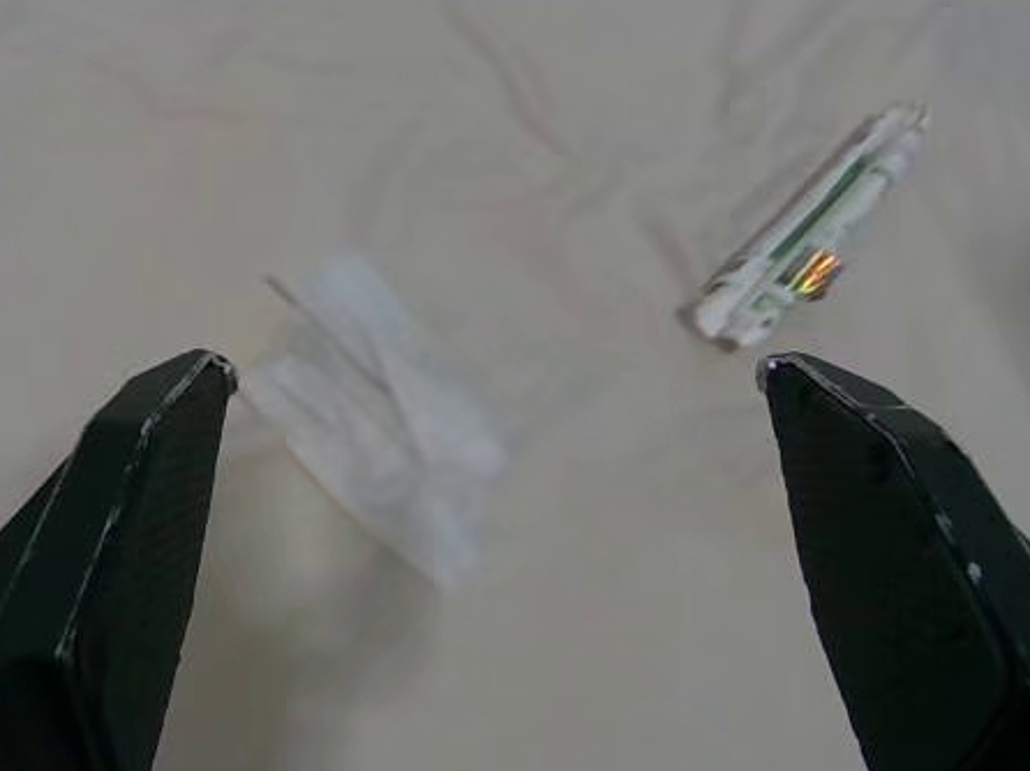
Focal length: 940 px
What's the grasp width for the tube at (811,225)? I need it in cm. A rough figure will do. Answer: 3
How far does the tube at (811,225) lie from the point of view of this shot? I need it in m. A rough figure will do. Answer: 0.38
